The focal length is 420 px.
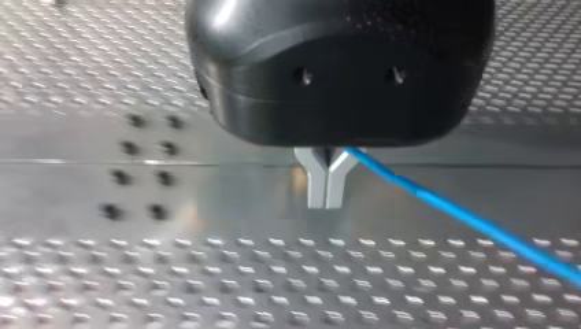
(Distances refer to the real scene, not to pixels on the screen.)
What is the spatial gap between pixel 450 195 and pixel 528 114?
13.5 centimetres

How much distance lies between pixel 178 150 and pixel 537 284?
0.265 metres

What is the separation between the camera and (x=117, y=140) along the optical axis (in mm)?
326

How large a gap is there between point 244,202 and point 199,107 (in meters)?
0.110

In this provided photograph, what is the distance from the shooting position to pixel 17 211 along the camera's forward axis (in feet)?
0.909

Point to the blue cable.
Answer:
(473,222)

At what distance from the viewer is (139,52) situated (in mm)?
405

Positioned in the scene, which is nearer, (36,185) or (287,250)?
(287,250)

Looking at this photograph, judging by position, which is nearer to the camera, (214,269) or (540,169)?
(214,269)

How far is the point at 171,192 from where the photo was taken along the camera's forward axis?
29.5cm

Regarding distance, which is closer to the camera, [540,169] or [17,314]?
[17,314]

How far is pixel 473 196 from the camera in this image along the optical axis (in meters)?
0.307

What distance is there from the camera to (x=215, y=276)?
255mm

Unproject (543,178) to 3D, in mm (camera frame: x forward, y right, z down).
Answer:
(323, 192, 1)

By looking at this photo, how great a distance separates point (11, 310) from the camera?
0.234m

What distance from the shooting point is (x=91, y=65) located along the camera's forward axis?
38.8cm

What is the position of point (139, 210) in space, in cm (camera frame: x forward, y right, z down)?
(28.3, -10.6, 2.2)

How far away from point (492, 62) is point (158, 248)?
36.9 cm
